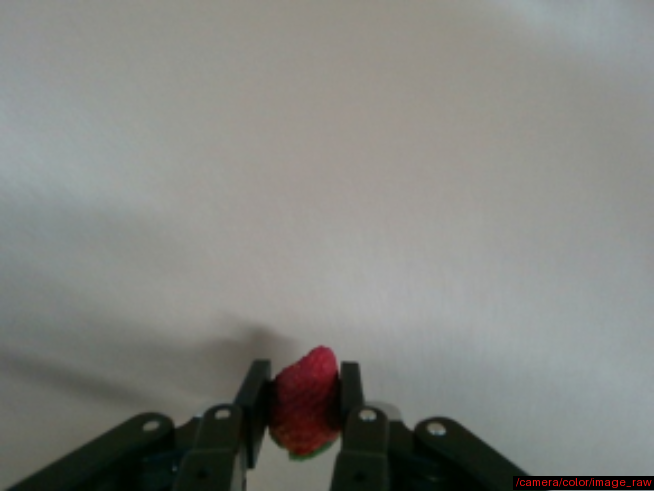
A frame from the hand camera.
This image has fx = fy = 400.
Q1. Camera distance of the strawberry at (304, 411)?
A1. 13.2 cm

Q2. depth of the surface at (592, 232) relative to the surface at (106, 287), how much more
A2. 6.1 cm

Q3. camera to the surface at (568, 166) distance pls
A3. 23.4 cm

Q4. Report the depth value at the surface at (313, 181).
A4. 19.9 cm

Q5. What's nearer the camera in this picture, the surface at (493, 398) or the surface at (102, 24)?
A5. The surface at (102, 24)

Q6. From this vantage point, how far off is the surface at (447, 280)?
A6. 21.2 cm

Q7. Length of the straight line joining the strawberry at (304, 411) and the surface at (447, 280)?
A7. 11.4 cm

